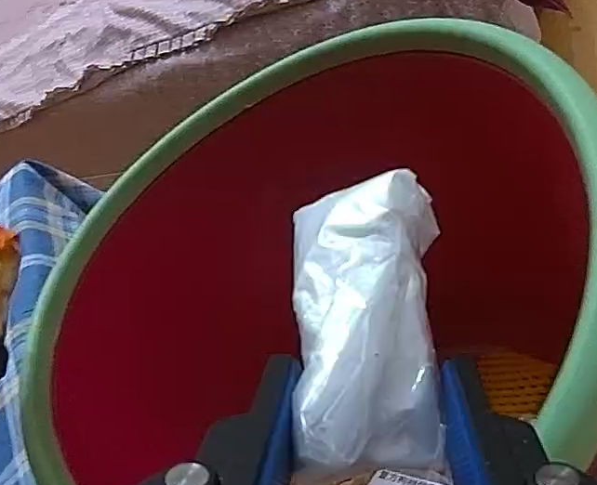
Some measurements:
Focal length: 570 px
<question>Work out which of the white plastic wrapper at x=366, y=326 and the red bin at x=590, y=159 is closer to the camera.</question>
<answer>the white plastic wrapper</answer>
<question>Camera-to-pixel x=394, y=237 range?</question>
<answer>roughly 12.7cm</answer>
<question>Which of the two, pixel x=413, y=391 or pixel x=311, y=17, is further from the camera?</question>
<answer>pixel x=311, y=17</answer>
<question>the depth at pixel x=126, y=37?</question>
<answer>roughly 78.3cm</answer>
